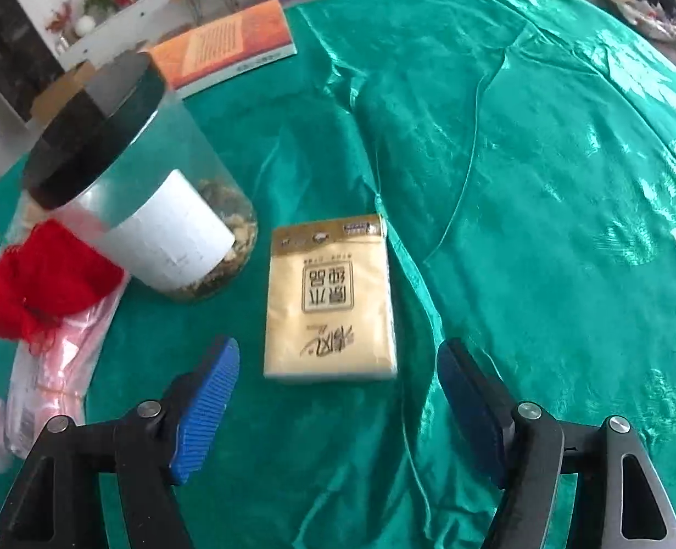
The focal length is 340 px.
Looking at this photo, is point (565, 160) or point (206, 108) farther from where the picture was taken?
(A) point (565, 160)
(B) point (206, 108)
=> B
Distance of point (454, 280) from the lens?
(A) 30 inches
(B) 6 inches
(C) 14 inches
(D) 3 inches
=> B
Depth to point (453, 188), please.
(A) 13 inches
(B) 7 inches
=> B
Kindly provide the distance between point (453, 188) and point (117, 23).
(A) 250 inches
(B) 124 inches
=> B
